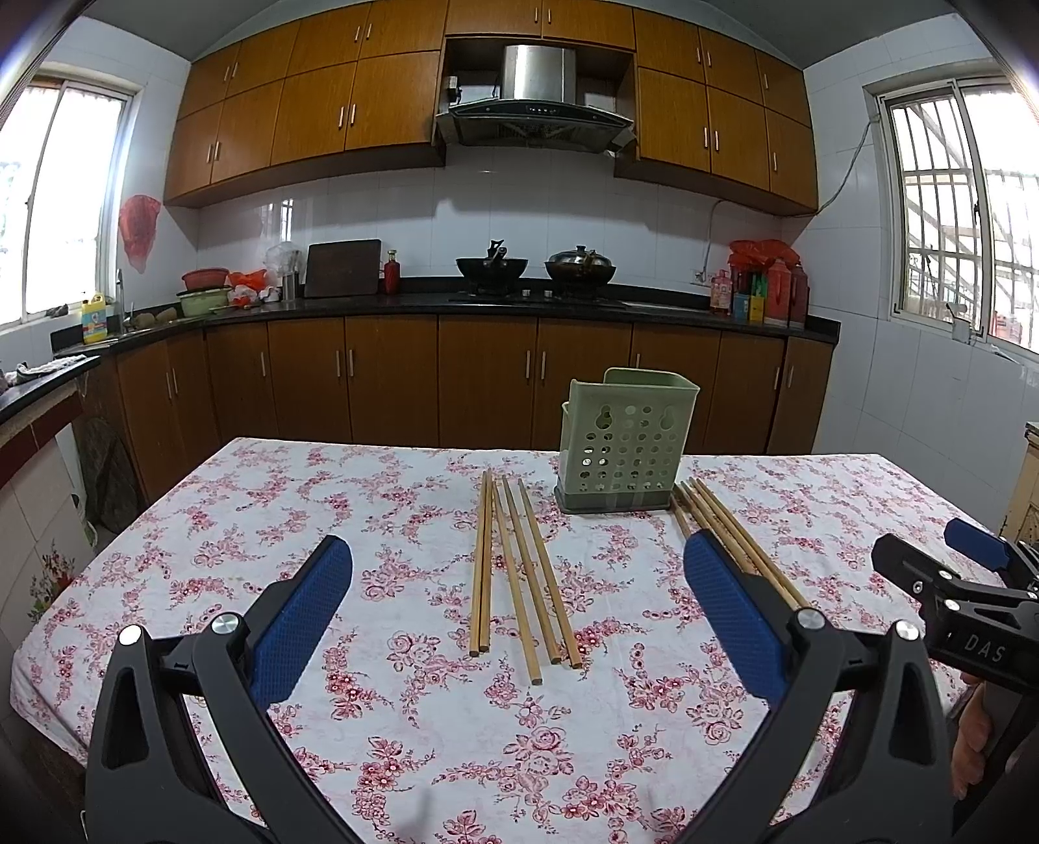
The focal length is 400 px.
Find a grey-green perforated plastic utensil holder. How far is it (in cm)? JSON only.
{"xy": [625, 426], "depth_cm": 37.6}
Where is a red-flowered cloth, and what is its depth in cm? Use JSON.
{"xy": [420, 739], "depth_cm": 16.6}
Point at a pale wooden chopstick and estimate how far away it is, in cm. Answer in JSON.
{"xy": [478, 552], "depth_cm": 33.2}
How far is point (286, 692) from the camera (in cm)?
6.5
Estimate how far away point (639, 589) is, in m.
0.296
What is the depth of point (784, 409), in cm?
162.3
